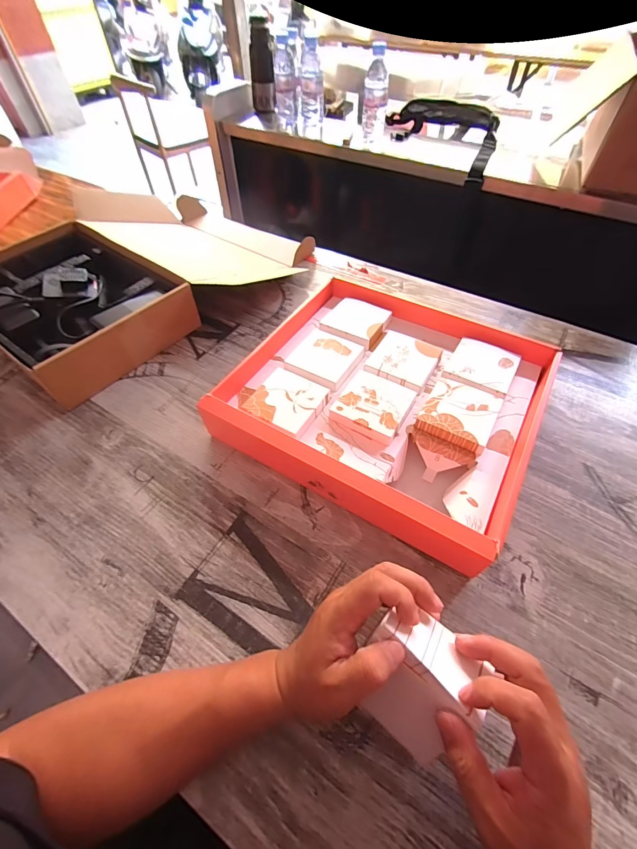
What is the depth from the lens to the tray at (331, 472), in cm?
50.4
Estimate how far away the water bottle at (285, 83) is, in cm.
100.0
